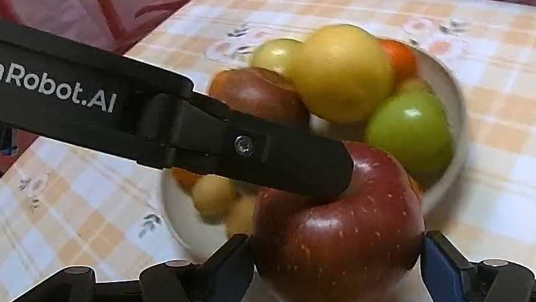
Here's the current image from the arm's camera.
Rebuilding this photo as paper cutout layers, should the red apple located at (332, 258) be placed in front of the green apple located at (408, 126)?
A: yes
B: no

A

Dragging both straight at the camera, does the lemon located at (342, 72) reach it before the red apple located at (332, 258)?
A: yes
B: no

B

